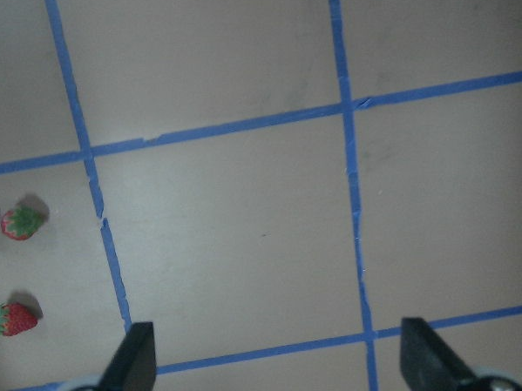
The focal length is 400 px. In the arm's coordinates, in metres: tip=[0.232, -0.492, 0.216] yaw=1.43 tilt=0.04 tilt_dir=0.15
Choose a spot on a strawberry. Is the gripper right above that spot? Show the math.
Strawberry: pixel (13, 319)
Spot straight below the gripper: (256, 207)
Offset right in the image ≈ -0.234 m
Offset up in the image ≈ -0.100 m
Image right, in the arm's axes = (cos(yaw), sin(yaw)) = (cos(1.43), sin(1.43)) = (0.140, 0.990)
Image up, in the arm's axes = (-sin(yaw), cos(yaw)) = (-0.990, 0.140)
Move = offset right * image right + offset up * image up = -0.234 * (0.140, 0.990) + (-0.100) * (-0.990, 0.140) = (0.066, -0.246) m
Target = tip + move = (0.232, -0.492) + (0.066, -0.246) = (0.298, -0.738) m
Distance to move = sqrt(0.066^2 + (-0.246)^2) = 0.255 m
Lined up (within 0.02 m)? 0.255 >= 0.02, so no
